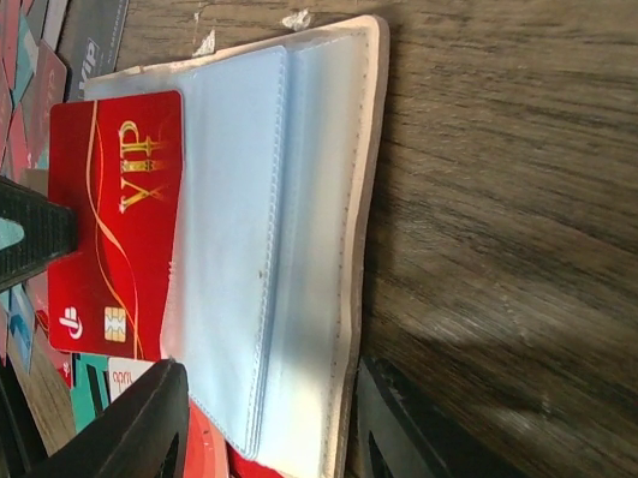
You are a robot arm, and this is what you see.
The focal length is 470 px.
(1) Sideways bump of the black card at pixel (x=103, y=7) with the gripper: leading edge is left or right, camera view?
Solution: Left
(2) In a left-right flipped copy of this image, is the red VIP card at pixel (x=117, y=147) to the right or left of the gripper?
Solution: Right
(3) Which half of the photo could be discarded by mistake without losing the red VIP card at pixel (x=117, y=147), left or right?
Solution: Right
